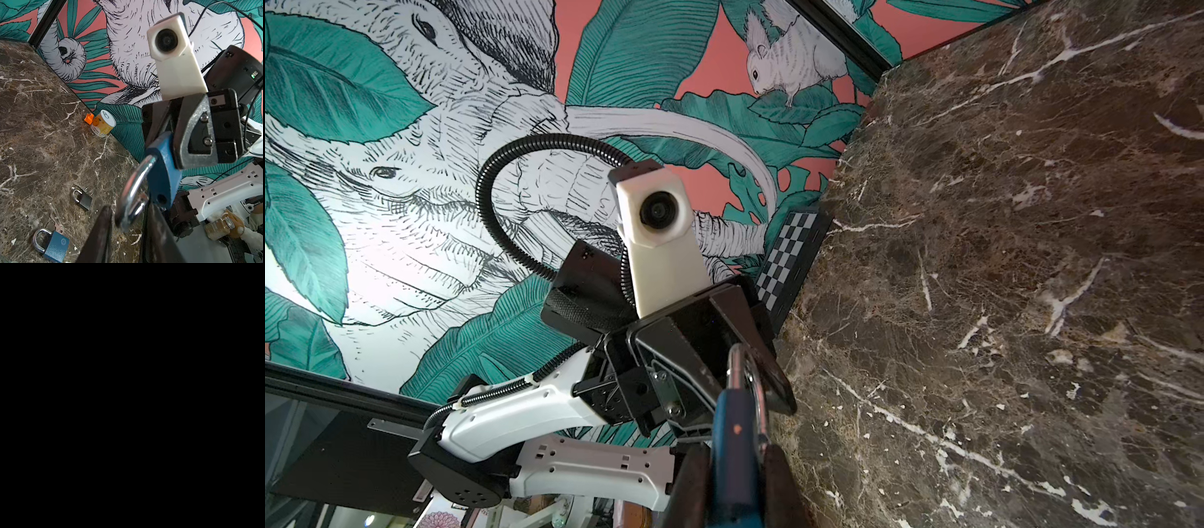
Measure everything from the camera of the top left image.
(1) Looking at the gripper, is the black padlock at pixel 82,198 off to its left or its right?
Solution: left
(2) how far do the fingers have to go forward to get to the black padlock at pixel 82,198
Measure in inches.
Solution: 8.3 inches
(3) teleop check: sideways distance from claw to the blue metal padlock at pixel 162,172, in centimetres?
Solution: right 2.2 centimetres
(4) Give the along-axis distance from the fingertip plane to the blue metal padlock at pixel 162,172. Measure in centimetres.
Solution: 1.6 centimetres
